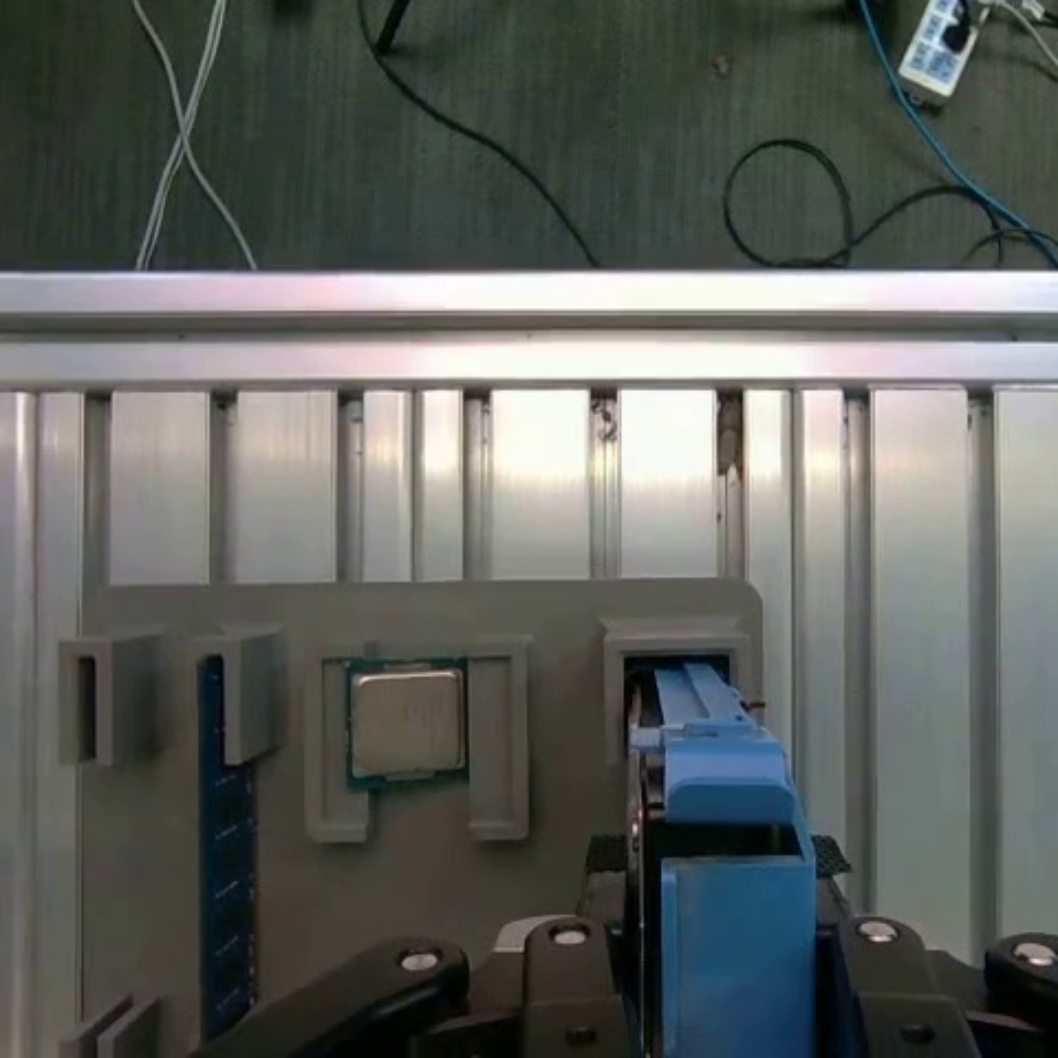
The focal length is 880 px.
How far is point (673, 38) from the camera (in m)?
1.125
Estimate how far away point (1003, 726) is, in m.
0.278
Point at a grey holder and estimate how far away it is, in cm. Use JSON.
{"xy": [148, 948], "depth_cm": 26.3}
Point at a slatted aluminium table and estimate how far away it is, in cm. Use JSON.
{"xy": [1052, 664], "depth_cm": 27.8}
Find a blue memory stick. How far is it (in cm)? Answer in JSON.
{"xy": [223, 860], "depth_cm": 24.6}
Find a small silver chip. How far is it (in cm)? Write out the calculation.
Pixel: (404, 719)
Edges: (407, 664), (407, 779)
Size in pixels = 779 - 664 = 115 px
Real size ≈ 3.4 cm
Depth = focal length × real size / size in pixels = 880 × 3.4 / 115 = 26.0 cm
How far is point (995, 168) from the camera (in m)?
1.131
